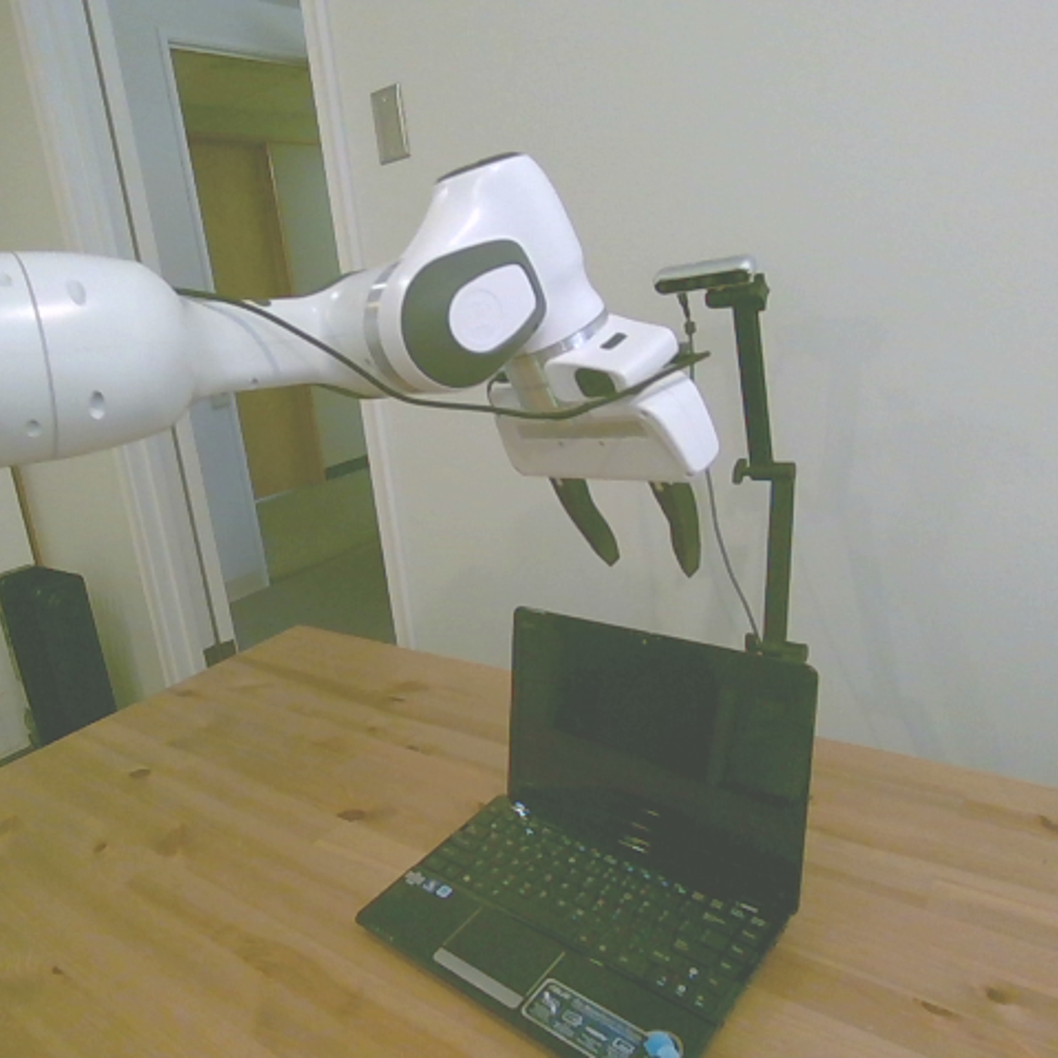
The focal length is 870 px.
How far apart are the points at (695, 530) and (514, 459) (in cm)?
16.5
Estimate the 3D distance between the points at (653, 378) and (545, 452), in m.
0.136
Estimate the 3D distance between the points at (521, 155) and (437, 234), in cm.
8.4
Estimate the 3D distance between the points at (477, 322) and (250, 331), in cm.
15.9
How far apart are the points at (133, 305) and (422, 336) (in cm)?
17.7
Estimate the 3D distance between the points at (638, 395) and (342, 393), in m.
0.221
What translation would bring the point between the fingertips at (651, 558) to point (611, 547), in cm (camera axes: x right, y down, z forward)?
-2.7, -0.9, 2.9
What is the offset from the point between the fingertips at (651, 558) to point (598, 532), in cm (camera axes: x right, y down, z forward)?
-4.1, -2.2, 1.8
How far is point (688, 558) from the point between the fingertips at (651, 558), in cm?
5.2
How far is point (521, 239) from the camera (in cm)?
58.1
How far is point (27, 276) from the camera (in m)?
0.426
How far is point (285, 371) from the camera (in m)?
0.619
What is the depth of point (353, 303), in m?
0.598
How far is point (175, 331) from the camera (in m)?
0.467
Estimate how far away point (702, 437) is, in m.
0.606
